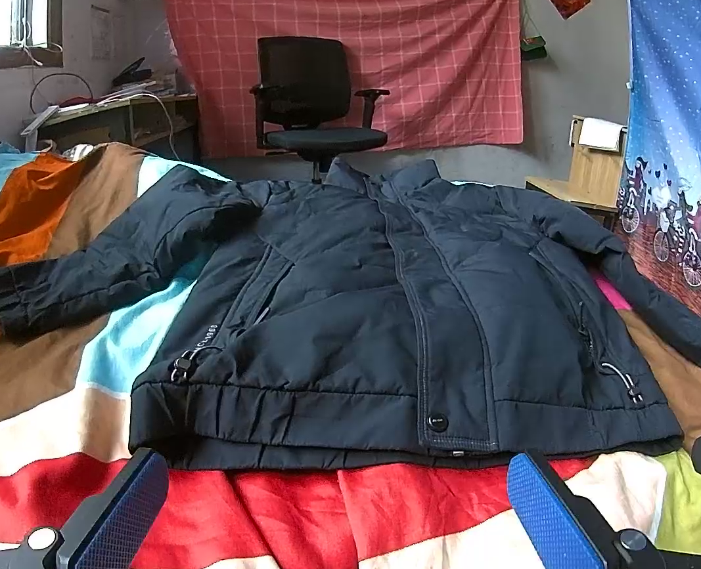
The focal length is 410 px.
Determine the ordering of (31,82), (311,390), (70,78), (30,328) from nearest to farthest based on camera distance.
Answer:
(311,390) < (30,328) < (31,82) < (70,78)

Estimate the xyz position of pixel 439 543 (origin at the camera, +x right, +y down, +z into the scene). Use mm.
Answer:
(55, 150, 198)

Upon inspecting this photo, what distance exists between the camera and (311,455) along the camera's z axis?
23.6 cm

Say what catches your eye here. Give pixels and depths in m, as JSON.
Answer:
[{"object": "colourful bedspread", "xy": [267, 558], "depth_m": 0.183}, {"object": "desk", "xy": [115, 118], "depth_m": 0.956}, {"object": "black office chair", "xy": [319, 105], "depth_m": 1.860}, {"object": "dark navy jacket", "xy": [385, 315], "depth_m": 0.299}]

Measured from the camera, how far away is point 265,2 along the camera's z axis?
1693 millimetres

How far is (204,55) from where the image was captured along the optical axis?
175.2 centimetres

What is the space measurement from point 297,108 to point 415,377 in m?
1.851

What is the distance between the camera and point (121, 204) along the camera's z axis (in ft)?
2.043

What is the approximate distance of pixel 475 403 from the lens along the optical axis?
24.2 cm

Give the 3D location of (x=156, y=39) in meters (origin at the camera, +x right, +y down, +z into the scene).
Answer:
(-0.999, -1.357, 1.688)

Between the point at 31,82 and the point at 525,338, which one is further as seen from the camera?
the point at 31,82

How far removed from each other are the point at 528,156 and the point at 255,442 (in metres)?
2.503

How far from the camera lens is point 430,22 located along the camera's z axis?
73.24 inches

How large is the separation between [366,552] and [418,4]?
2369mm

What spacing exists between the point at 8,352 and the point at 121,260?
0.190 m

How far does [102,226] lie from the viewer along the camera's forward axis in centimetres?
59.1

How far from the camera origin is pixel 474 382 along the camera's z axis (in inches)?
10.02

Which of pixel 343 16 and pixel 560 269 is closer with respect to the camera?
pixel 560 269
